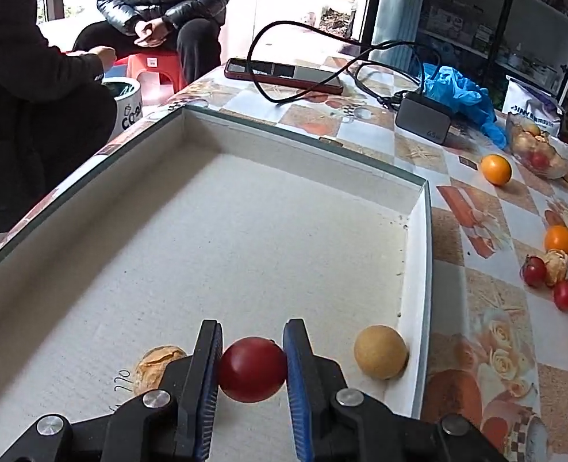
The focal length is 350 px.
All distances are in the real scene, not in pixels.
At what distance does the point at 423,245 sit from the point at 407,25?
1.532 meters

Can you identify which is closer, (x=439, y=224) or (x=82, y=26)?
(x=439, y=224)

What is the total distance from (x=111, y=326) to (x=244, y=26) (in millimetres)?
1788

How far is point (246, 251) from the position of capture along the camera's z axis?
0.211m

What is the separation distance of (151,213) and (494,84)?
1945 millimetres

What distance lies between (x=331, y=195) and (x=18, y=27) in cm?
67.4

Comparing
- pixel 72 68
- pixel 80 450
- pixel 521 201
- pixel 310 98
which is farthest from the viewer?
pixel 72 68

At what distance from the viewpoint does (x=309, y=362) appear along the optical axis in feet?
0.301

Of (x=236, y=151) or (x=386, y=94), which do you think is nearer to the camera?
(x=236, y=151)

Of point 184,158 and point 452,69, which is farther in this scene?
point 452,69

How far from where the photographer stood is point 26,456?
4.5cm

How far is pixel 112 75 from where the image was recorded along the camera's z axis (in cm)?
137.3

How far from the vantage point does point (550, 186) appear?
38.7cm

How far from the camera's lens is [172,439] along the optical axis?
6.4 centimetres

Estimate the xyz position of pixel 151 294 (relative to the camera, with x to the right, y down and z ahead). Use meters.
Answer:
(-0.069, 0.034, 0.175)

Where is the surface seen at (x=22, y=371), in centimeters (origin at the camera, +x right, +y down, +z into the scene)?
(-12.3, 6.7, 12.5)

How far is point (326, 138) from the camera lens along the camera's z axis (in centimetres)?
34.0

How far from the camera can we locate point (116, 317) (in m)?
0.160

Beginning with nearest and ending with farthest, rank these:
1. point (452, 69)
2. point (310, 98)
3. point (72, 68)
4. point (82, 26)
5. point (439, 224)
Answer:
point (439, 224) → point (310, 98) → point (452, 69) → point (72, 68) → point (82, 26)

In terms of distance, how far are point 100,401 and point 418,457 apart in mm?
131

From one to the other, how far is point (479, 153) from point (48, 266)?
1.524ft

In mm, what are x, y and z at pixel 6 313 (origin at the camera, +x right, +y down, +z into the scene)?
(-146, 43, 141)

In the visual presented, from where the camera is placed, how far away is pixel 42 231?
16.0 cm
